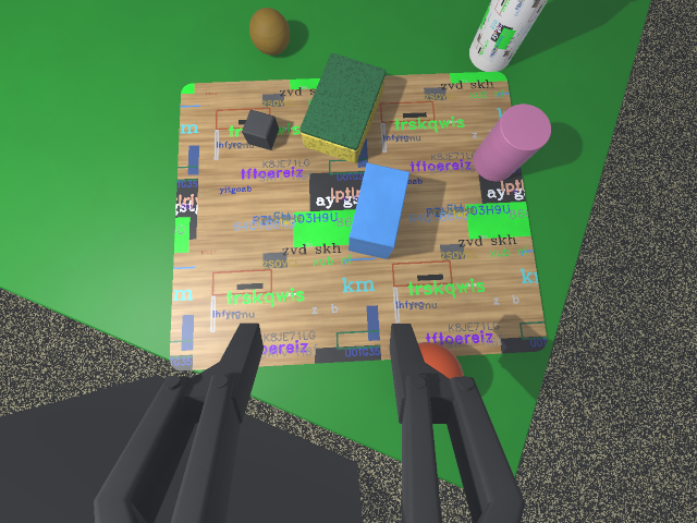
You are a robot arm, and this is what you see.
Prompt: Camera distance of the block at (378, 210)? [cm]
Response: 29.5

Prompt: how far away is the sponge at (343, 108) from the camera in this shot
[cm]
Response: 33.6

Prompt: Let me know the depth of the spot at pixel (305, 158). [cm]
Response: 36.3

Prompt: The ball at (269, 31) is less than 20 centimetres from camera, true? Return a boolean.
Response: False

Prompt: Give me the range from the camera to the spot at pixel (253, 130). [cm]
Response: 34.0

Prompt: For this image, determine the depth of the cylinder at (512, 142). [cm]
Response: 29.7

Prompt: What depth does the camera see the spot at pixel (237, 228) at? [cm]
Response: 34.8

